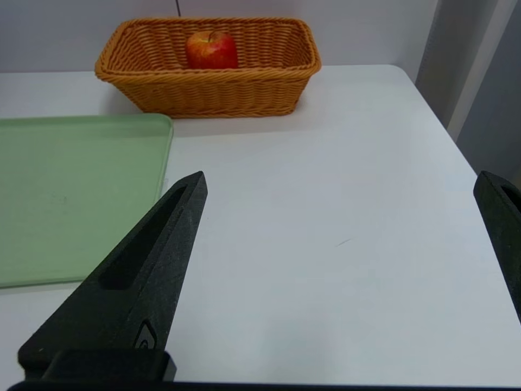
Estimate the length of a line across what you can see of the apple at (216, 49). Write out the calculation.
Real size ≈ 7.3 cm
Opposite edges: (185, 49), (236, 49)
Size in pixels = 236 − 185 = 51 px
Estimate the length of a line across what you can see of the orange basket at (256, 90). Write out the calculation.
Real size ≈ 28.7 cm
Opposite edges: (95, 68), (320, 67)
Size in pixels = √((320 − 95)² + (68 − 67)²) = 225 px
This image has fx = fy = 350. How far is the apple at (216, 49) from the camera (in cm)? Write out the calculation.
Distance from the camera = focal length × real size / size in pixels = 350 × 7.3 / 51 = 50.1 cm
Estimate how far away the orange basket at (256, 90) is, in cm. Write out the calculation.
Distance from the camera = focal length × real size / size in pixels = 350 × 28.7 / 225 = 44.6 cm
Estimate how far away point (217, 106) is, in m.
0.507
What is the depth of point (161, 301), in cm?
8.3
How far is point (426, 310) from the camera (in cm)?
33.0
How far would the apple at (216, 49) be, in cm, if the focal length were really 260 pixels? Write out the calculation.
Distance from the camera = focal length × real size / size in pixels = 260 × 7.3 / 51 = 37.2 cm
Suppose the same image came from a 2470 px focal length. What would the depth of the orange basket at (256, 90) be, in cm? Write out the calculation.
Distance from the camera = focal length × real size / size in pixels = 2470 × 28.7 / 225 = 315.1 cm
